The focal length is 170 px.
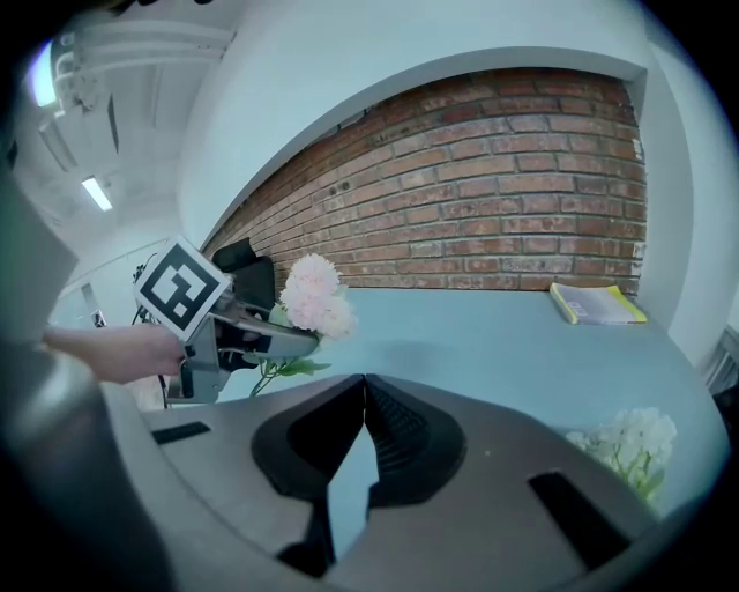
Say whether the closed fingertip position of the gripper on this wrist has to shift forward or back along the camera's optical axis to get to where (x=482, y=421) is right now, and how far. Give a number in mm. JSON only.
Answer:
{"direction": "back", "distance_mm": 60}

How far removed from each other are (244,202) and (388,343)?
1.443 meters

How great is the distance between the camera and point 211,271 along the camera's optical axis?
11.0 cm

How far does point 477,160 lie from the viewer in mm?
384

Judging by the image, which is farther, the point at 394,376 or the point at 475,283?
the point at 475,283

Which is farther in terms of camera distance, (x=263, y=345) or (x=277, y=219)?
(x=277, y=219)

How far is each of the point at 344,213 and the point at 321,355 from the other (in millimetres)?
562

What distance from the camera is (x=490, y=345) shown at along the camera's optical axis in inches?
12.18

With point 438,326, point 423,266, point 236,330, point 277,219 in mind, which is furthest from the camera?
point 277,219

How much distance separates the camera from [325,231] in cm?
78.9

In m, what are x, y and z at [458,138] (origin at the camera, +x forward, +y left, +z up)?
(0.380, -0.269, 0.445)

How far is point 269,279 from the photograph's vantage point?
3.315 ft

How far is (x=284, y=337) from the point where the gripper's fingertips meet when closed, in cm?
10.0

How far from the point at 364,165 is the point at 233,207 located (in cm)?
108.5

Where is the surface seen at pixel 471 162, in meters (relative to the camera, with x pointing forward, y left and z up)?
(0.396, -0.304, 0.370)

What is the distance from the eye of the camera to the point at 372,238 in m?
0.676

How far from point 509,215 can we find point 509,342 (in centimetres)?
36.1

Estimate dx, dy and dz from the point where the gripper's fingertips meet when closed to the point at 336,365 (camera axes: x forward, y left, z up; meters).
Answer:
(0.261, 0.062, -0.117)

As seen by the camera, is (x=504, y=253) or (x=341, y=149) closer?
(x=504, y=253)

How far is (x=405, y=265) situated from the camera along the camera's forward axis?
2.122 feet

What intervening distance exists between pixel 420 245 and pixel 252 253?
1.003m

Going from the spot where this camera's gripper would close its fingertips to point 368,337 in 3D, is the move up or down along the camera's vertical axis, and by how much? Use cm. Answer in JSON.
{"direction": "down", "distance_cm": 7.0}

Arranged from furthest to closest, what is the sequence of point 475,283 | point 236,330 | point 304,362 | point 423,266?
point 423,266 > point 475,283 > point 304,362 > point 236,330

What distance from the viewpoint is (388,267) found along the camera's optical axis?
690 mm

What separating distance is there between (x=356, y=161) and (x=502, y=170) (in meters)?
0.497

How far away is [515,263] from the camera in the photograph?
43.9cm

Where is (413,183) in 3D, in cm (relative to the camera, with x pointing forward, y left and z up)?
(51.0, -15.3, 34.9)
